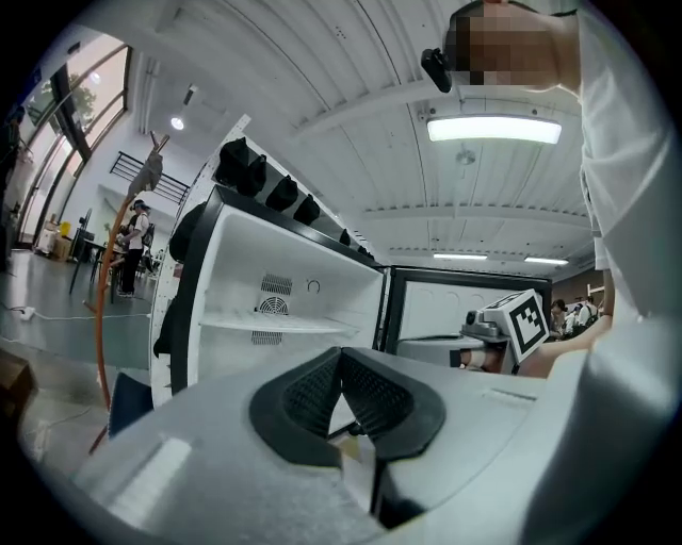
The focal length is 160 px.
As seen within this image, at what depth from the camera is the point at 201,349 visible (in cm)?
27.4

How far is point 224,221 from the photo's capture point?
17.5 centimetres

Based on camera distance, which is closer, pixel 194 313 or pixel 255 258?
pixel 194 313

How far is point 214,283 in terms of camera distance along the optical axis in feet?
1.030

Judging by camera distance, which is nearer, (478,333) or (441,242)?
(478,333)

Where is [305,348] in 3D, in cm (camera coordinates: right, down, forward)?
(-11.4, 26.0, 48.1)

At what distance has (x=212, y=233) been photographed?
16.2 centimetres

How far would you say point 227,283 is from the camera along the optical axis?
1.099 ft

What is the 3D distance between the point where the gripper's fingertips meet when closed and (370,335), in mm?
318

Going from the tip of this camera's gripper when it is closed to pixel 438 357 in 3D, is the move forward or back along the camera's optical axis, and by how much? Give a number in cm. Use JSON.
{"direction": "forward", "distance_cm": 3.7}

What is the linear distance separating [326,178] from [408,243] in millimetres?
2785

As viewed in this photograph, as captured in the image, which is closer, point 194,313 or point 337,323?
point 194,313

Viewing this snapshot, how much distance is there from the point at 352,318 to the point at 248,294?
0.287 meters

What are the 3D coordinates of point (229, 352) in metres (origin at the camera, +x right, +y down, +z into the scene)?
(-0.272, 0.208, 0.321)

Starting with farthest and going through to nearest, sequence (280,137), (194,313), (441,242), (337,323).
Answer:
1. (441,242)
2. (280,137)
3. (337,323)
4. (194,313)

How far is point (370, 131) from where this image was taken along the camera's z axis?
1426mm

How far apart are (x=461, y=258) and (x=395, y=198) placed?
2720mm

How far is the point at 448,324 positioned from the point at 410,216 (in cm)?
277.8

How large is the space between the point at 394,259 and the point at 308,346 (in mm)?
4410

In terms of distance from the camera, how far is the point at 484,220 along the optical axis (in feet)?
7.566

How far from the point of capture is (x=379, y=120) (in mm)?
1278

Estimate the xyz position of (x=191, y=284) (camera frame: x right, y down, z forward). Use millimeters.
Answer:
(-171, 19, 145)

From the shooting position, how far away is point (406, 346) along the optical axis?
171mm

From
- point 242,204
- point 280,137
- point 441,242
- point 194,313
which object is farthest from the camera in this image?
point 441,242

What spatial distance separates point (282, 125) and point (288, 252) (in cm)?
196.6

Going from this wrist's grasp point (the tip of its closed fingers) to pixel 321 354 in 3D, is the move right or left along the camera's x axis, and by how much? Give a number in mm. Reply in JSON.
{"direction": "left", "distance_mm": 21}

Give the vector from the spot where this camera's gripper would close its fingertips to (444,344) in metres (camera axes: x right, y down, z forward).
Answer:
(0.106, 0.030, 0.039)
